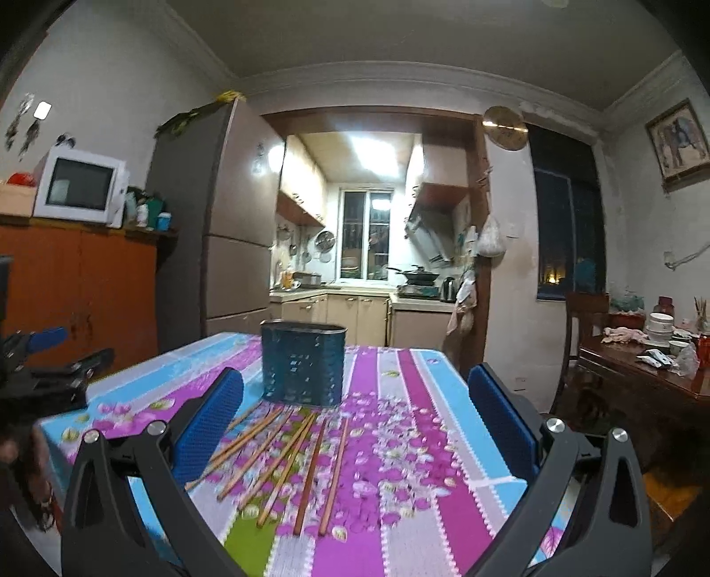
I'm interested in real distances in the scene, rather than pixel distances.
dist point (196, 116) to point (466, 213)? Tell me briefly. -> Approximately 195cm.
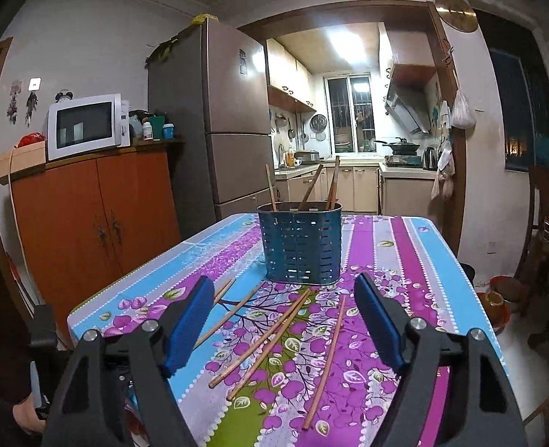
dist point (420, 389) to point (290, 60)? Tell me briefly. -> Approximately 306cm.
